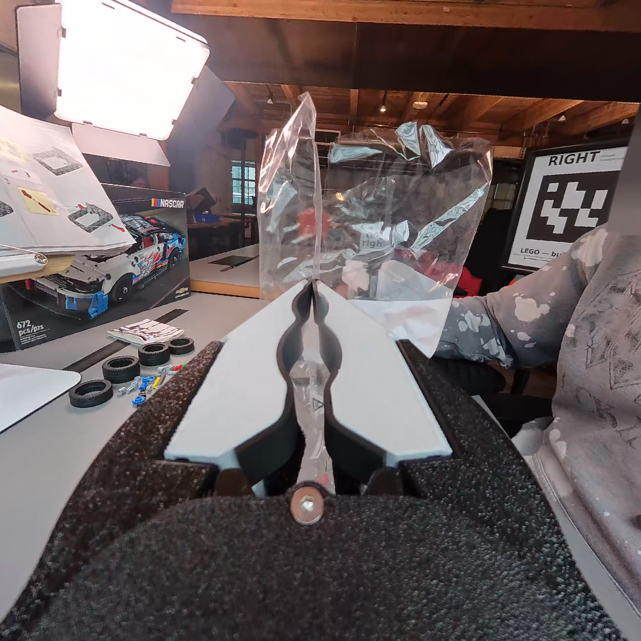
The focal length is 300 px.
what is distance between the point at (383, 12) and the point at (400, 362)
Measure in meters. Answer: 4.5 m
Is the camera more than 0.1 m away from the point at (318, 195)? Answer: Yes
Does the gap between the lens and the point at (400, 362) exceed 0.2 m? Answer: No
Give the range difference of the point at (388, 11) relative to the point at (387, 307). Measure in meters. Answer: 2.9 m
Checking: how far is the point at (211, 215) from my camera right now in meters? Answer: 4.0 m
Estimate the true distance between the point at (8, 9) and the point at (387, 307). Measure in meters. Answer: 5.4 m
